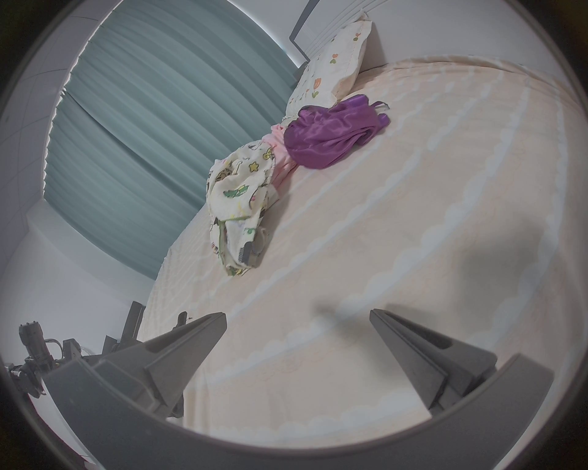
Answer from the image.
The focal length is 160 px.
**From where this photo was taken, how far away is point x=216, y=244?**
around 27.3 cm

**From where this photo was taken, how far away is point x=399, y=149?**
around 16.4 cm

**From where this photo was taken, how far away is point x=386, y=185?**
around 15.3 cm

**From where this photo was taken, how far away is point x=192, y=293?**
around 35.4 cm

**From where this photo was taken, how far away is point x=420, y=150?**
around 14.1 cm

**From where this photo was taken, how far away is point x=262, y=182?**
around 25.9 cm

